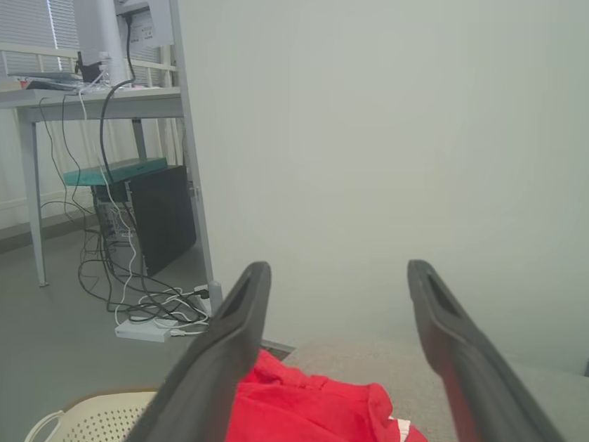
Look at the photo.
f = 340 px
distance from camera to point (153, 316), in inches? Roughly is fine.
51
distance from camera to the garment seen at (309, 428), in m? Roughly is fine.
0.29
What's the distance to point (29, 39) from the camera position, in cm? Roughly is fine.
212
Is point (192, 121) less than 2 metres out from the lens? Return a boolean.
true
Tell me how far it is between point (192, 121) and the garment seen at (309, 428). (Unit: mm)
789
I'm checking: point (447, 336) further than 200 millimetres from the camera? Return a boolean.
false
